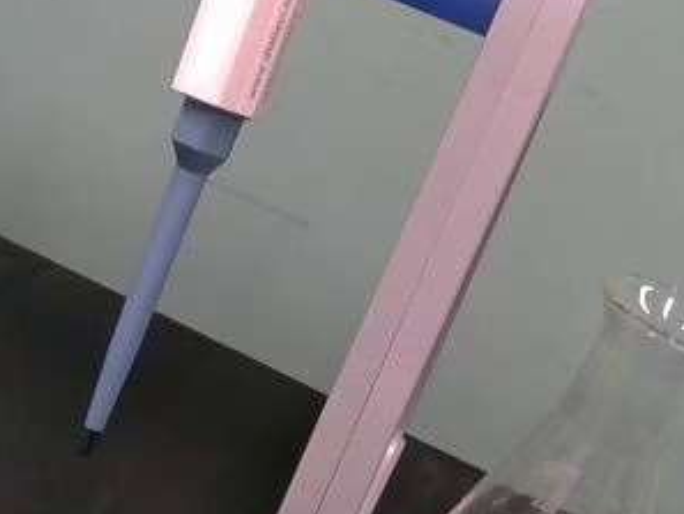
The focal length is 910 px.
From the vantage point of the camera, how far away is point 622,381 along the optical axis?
0.848 feet

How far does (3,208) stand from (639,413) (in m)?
0.685

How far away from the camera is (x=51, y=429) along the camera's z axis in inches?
14.09

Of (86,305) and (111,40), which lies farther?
(111,40)

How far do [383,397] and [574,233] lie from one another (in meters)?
0.419

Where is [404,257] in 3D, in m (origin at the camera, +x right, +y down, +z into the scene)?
(0.017, 0.000, 0.250)

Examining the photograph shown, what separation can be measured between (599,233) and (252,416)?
32.5 centimetres

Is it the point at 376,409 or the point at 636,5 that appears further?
the point at 636,5

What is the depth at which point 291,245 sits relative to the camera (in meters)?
0.728

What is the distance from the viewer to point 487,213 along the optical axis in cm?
24.3

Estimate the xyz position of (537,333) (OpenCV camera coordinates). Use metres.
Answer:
(0.144, 0.057, 0.668)

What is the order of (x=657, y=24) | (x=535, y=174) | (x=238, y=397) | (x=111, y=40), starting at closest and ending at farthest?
1. (x=238, y=397)
2. (x=657, y=24)
3. (x=535, y=174)
4. (x=111, y=40)

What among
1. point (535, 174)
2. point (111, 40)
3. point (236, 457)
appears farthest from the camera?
point (111, 40)

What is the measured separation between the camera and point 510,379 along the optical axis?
26.96 inches

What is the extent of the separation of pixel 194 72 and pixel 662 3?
1.441ft

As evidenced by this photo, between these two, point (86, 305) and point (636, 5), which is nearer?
point (86, 305)

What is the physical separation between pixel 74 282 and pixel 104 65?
0.322 metres

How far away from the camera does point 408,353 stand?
0.250m

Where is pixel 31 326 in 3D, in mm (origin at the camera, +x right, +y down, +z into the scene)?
(-144, 32, 417)

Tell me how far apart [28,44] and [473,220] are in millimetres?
608

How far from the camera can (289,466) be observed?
38.6 cm

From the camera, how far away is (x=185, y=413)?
396 millimetres

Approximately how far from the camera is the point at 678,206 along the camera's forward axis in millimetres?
612
